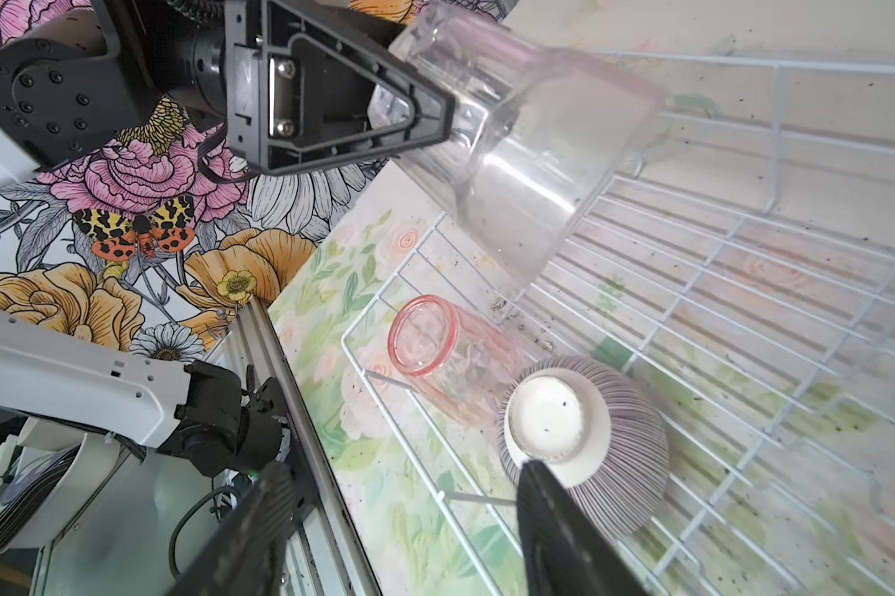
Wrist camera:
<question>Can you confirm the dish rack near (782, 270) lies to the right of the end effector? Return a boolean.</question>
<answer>true</answer>
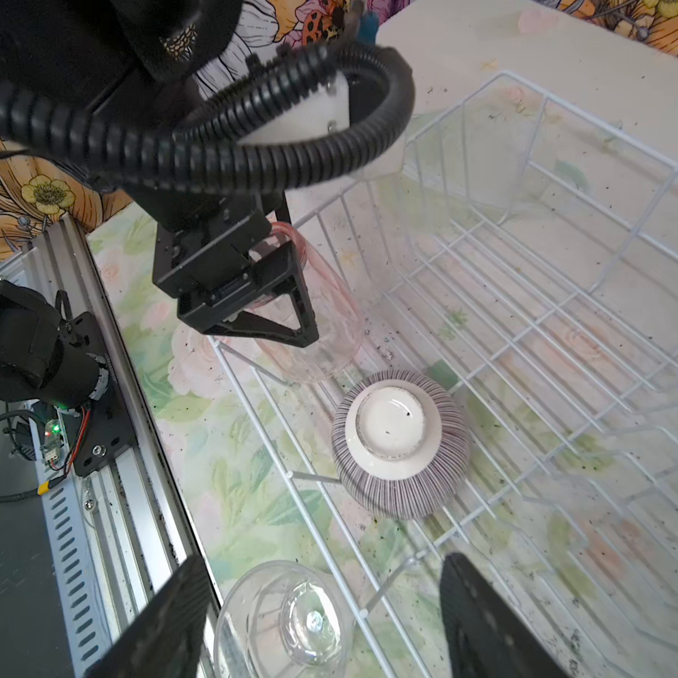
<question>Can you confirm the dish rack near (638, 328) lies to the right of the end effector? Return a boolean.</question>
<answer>true</answer>
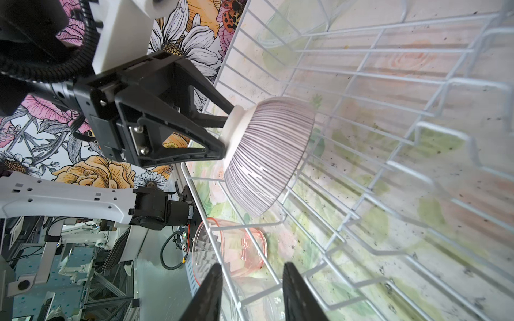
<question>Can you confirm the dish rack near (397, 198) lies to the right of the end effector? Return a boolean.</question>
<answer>true</answer>
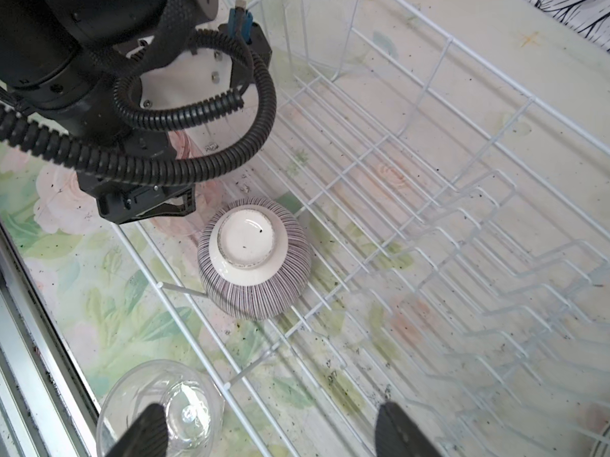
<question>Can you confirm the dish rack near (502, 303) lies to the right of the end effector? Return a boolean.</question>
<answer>true</answer>
